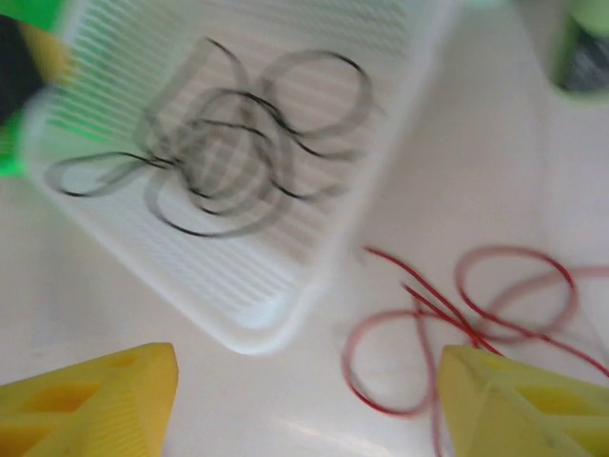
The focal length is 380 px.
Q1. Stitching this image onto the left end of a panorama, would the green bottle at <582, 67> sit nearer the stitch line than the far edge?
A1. yes

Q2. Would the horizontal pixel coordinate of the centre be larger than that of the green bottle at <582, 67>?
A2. no

